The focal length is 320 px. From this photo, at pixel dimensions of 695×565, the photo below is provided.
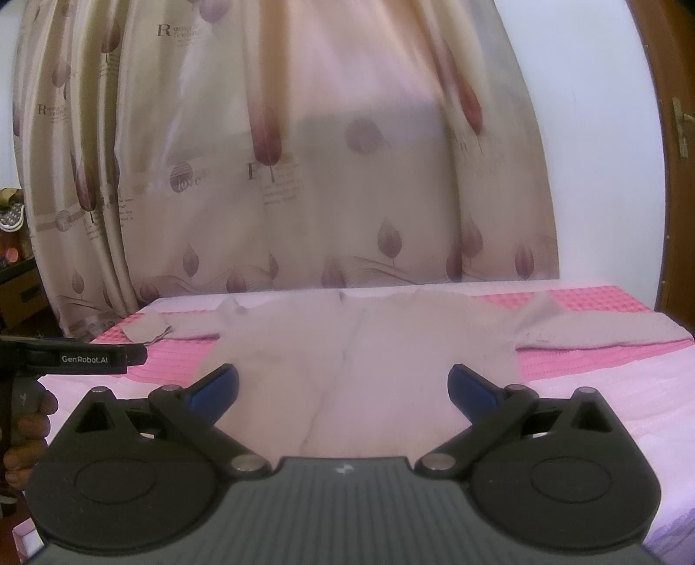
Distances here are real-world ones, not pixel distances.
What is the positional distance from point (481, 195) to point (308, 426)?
1.747 feet

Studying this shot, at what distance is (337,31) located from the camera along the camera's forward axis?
1.736ft

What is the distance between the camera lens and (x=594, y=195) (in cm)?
57.7

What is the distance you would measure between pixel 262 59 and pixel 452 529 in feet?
2.39

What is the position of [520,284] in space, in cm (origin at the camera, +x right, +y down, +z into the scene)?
(36.8, -2.2, 64.4)

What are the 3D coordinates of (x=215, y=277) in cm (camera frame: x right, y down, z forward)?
(-35.6, -4.4, 79.5)

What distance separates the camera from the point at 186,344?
531 millimetres

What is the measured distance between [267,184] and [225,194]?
0.15 meters

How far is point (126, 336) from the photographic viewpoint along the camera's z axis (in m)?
0.56

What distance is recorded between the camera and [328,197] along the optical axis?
683 millimetres

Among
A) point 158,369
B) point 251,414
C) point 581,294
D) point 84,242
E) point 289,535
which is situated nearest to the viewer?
point 289,535

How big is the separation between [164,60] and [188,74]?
10.0cm

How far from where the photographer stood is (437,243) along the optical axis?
2.238 ft

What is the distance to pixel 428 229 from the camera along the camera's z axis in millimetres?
676

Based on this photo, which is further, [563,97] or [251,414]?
[563,97]

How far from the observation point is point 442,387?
35.3cm

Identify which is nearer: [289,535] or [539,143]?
[289,535]

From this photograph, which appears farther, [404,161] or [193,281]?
[193,281]

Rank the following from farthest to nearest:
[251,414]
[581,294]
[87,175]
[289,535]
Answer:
[87,175] > [581,294] > [251,414] > [289,535]

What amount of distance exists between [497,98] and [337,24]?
376 mm

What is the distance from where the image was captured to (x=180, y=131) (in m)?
0.64

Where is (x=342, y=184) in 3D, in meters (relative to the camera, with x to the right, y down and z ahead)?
(-0.021, -0.235, 0.670)

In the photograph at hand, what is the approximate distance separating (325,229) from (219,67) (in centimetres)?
47.9
